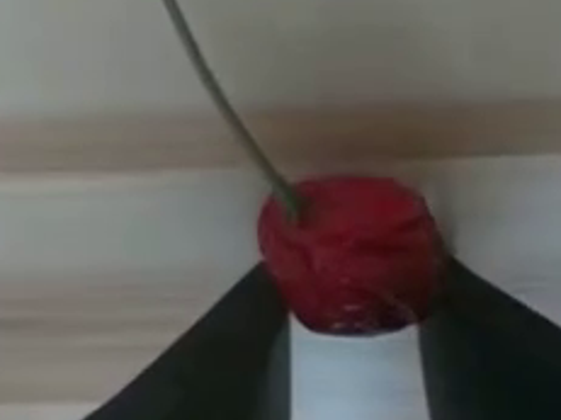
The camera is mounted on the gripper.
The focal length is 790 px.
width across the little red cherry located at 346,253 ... 2.1 centimeters
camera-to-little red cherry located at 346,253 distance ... 8.6 centimeters
